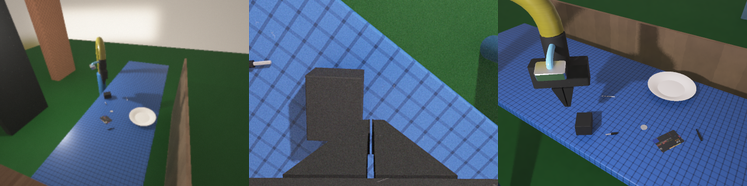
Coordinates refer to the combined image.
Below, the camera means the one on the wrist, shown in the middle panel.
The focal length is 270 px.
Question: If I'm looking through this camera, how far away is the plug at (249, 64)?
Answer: about 268 mm

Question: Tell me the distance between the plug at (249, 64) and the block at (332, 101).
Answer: about 97 mm

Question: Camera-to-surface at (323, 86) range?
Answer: about 237 mm

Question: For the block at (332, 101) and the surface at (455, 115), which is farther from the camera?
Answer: the surface at (455, 115)

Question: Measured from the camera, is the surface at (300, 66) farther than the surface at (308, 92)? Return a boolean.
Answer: true

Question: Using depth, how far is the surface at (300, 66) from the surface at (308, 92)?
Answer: about 48 mm

